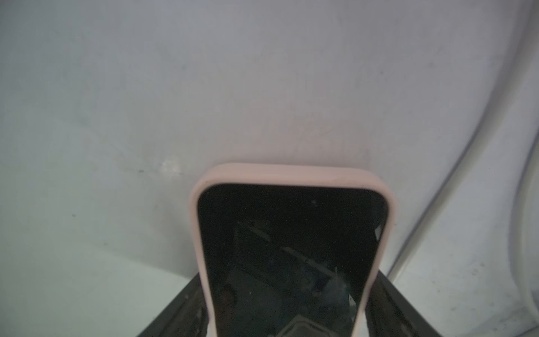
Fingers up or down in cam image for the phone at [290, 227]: up
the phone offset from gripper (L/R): right by 5 mm
